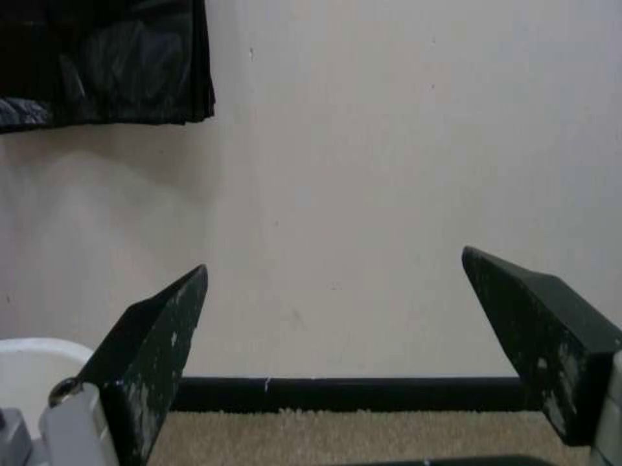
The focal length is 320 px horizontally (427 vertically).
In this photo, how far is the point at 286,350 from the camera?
0.557 metres

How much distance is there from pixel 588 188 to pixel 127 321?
0.629 m

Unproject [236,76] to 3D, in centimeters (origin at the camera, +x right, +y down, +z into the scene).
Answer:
(-9.8, -15.8, 41.3)

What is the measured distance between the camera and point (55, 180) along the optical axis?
44.4cm

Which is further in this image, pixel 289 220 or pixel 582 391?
pixel 289 220

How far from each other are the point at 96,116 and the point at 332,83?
287mm

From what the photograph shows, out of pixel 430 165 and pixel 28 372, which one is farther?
pixel 430 165

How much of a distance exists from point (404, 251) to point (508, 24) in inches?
10.63

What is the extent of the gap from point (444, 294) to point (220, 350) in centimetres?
39.1

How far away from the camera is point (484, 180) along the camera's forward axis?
47.4 centimetres

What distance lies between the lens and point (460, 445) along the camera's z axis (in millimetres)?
526

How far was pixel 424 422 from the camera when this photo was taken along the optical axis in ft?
1.851

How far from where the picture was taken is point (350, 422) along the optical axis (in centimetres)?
55.8

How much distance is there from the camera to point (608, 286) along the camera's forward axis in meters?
0.542

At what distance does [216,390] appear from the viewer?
564 mm

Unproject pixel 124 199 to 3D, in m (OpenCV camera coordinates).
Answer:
(-0.272, -0.041, 0.457)

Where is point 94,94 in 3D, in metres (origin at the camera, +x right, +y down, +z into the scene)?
(-0.245, -0.121, 0.354)

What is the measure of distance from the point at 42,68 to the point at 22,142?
0.122 m

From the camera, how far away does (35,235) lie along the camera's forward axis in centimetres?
46.7

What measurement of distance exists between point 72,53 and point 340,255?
0.389 metres

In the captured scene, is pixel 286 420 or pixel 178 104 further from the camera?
pixel 286 420

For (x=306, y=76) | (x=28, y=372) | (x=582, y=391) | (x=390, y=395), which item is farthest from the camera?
(x=390, y=395)

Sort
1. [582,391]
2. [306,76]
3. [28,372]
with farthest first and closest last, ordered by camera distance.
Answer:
[306,76], [28,372], [582,391]
